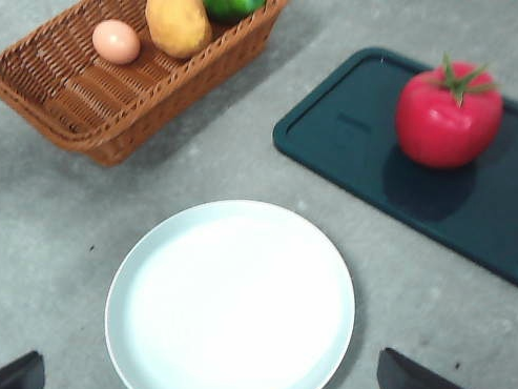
Question: The tray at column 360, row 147 — left of the gripper or not?
Answer: No.

Question: How far should the hand move laterally to line up with the tomato, in cm?
Answer: 17.3 to the right

Question: how far do my fingers have to go to hit the orange round fruit, each way
Answer in cm.
Answer: 3.1 to the left, then 11.1 up, then 40.4 forward

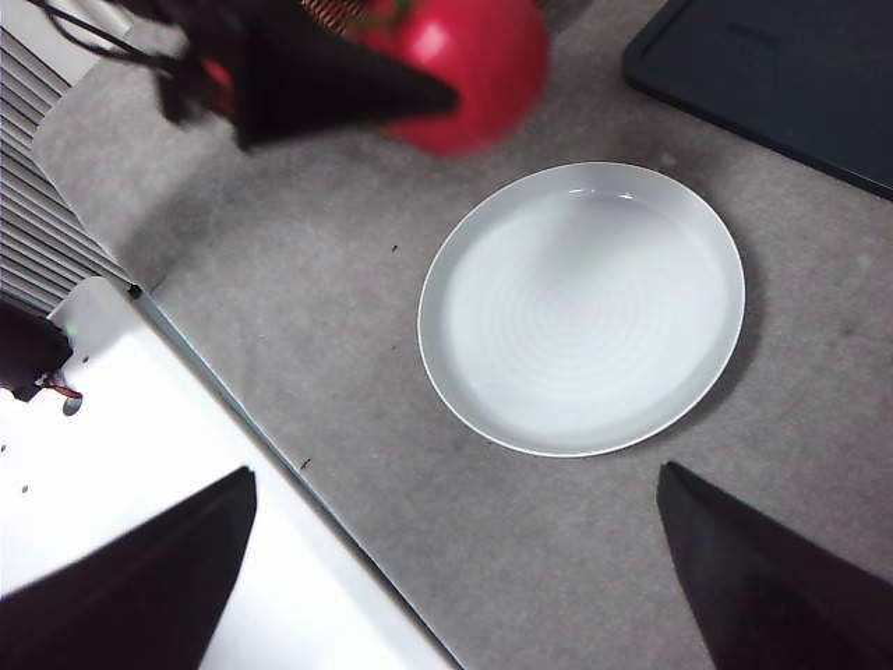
Question: How far should the hand move laterally to line up with the tomato, in cm?
Answer: 0.4 to the right

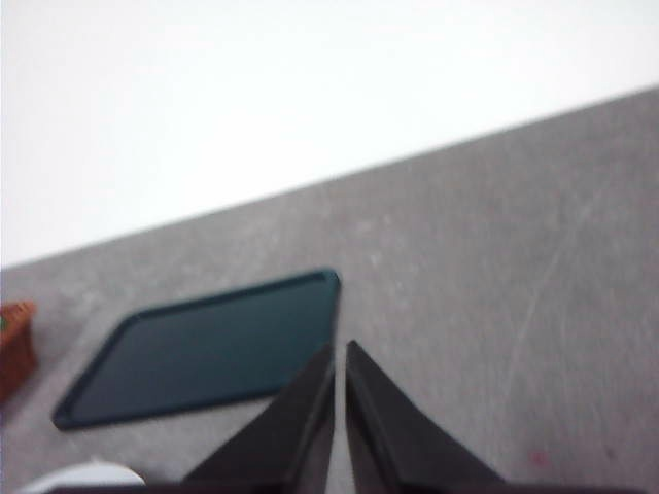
Question: How far should the hand move laterally to line up with the dark tray at column 207, row 351, in cm?
Answer: 12.4 to the left

